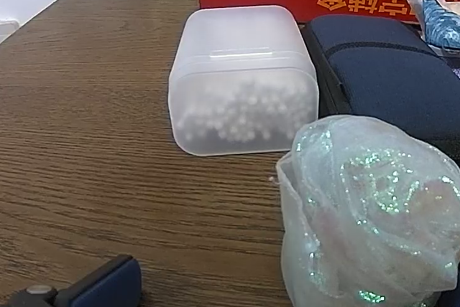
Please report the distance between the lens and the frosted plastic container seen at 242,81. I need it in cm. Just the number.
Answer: 19
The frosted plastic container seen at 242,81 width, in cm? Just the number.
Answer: 6
